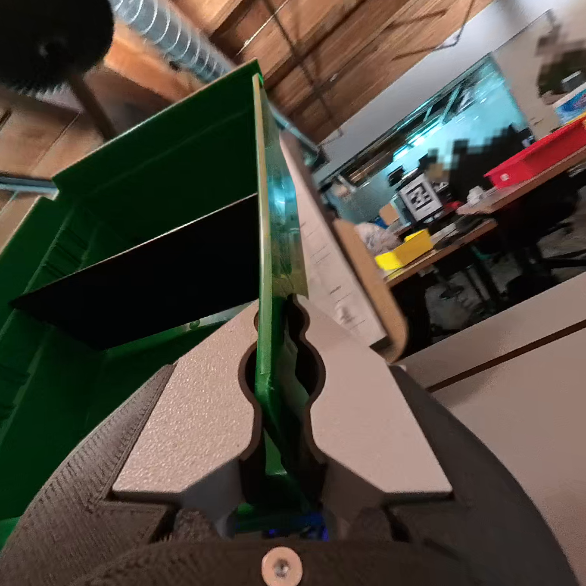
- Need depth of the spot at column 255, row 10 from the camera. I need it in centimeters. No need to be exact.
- 387 centimetres
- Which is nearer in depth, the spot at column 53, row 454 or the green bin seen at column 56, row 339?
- the spot at column 53, row 454
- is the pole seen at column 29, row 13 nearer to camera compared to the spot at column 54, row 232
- no
